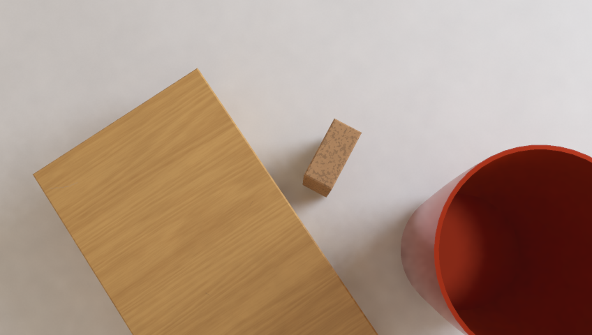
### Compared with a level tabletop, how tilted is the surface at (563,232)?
86 degrees

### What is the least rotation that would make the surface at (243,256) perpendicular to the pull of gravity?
0 degrees

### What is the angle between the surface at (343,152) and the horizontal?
0 degrees

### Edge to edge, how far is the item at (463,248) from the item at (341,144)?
1.9 inches

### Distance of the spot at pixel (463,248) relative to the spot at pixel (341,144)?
4.4 inches

